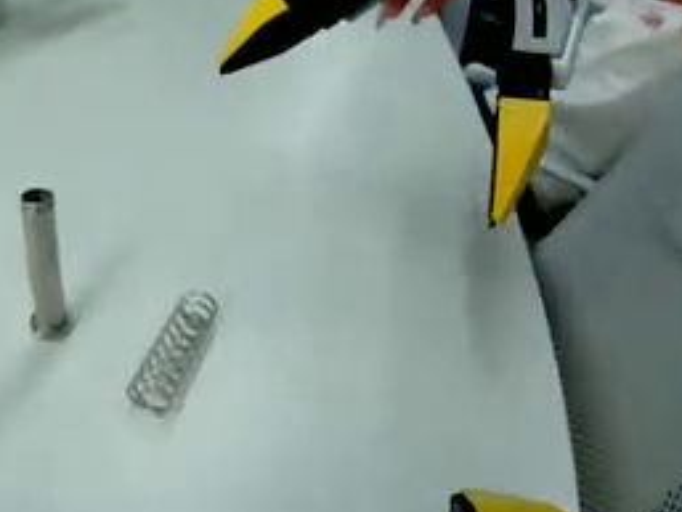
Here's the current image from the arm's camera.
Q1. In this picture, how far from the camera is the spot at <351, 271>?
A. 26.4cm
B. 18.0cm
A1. A.

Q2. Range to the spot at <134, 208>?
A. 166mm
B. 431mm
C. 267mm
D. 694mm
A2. C.

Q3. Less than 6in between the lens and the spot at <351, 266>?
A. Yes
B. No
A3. B.

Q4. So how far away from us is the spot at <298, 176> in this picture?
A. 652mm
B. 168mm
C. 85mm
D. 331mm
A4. D.

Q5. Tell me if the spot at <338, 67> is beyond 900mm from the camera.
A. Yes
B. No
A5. B.

